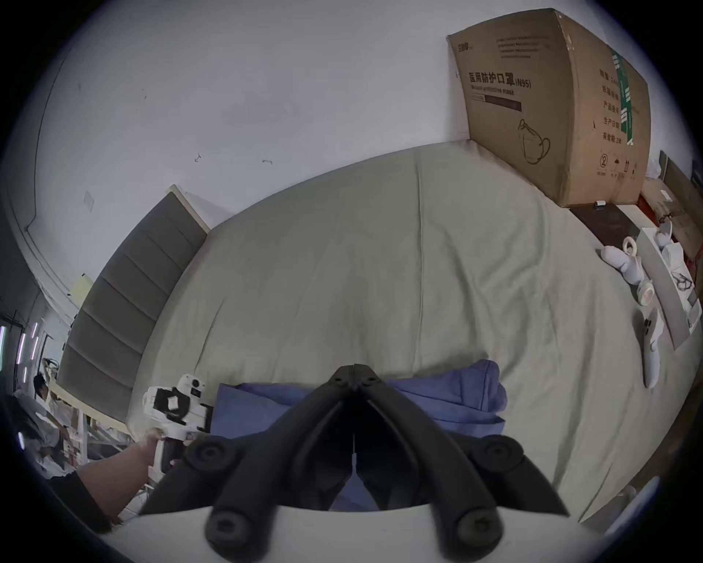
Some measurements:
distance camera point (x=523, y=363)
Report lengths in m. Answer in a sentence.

In this image, the depth of point (x=523, y=363) is roughly 0.194 metres.

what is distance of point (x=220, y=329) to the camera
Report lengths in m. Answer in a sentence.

Point (x=220, y=329) sits 0.437 metres from the camera.

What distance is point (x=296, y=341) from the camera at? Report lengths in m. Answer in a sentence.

The camera is separated from point (x=296, y=341) by 0.341 metres.

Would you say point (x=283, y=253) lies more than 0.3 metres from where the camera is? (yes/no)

yes

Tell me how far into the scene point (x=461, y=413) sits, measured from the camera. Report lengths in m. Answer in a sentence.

Seen from the camera, point (x=461, y=413) lies at a depth of 0.178 metres.

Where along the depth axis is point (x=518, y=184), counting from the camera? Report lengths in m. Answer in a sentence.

Point (x=518, y=184) has a depth from the camera of 0.401 metres.

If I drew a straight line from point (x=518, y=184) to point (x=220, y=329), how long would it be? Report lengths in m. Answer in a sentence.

The real-world distance between point (x=518, y=184) and point (x=220, y=329) is approximately 0.862 metres.

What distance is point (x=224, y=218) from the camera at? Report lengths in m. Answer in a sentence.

Point (x=224, y=218) sits 1.045 metres from the camera.

